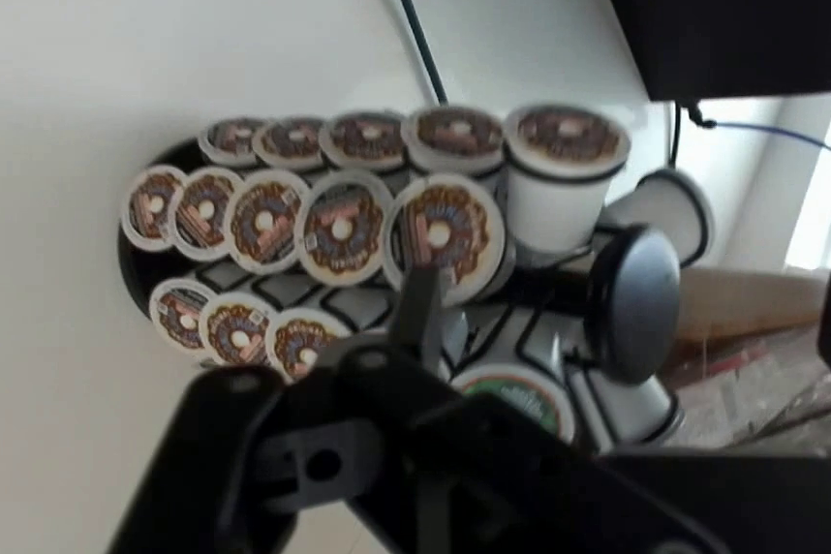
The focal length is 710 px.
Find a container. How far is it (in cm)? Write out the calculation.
Location: (568, 145)
Opposite edges: (567, 107), (567, 252)
Size in the image = 252 - 107 = 145 px
True size: about 5.8 cm
Depth = focal length * true size / size in the image = 710 * 5.8 / 145 = 28.4 cm
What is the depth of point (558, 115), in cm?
28.3
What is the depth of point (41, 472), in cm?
43.1
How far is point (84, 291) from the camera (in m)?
0.441
